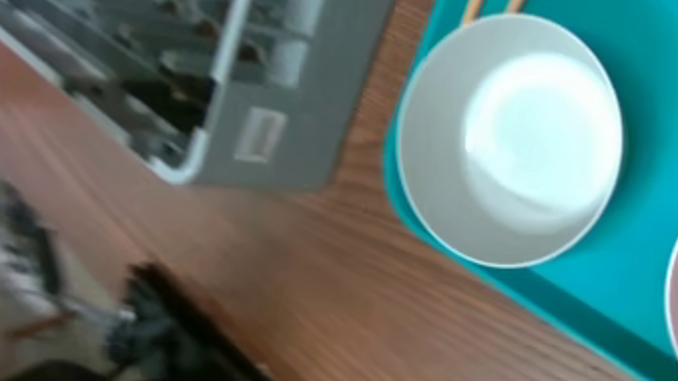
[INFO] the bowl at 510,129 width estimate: 11.3 cm
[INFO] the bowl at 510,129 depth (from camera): 35.2 cm
